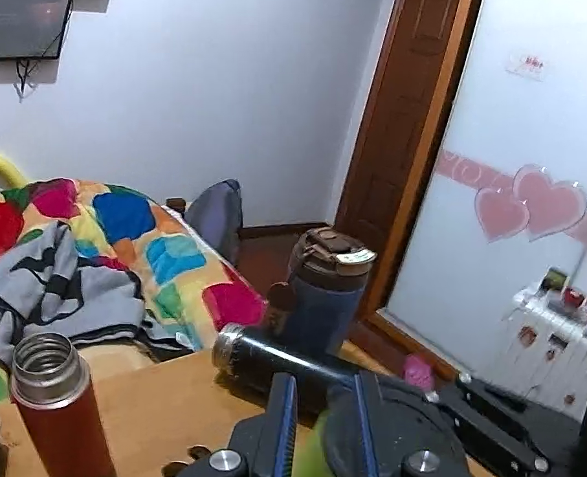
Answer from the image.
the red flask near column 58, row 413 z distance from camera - 0.20m
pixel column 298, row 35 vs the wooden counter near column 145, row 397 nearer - The wooden counter near column 145, row 397
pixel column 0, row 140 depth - 1.36m
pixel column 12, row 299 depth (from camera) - 0.57m
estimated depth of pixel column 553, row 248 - 1.20m
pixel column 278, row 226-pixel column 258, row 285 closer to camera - Pixel column 258, row 285
